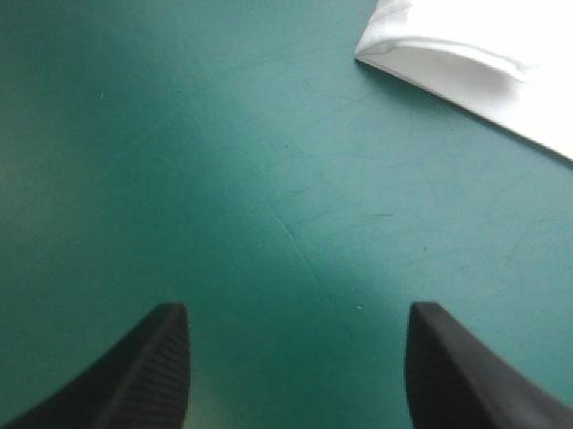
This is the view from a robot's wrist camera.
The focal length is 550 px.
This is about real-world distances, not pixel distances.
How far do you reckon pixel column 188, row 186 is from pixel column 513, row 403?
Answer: 21.8 cm
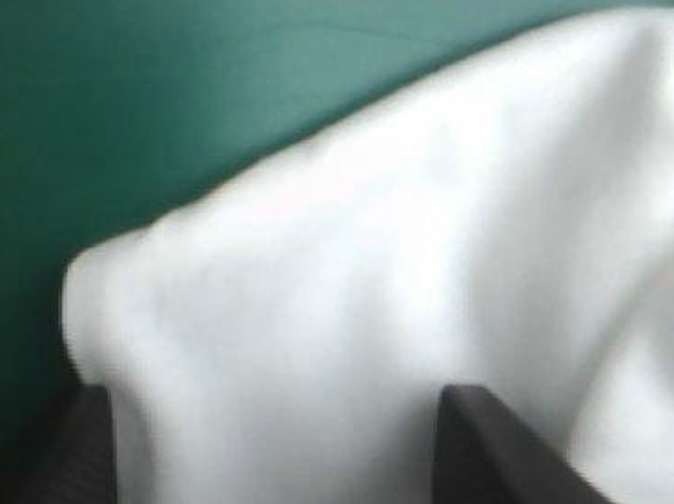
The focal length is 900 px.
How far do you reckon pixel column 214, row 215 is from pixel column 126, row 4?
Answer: 3.1 cm
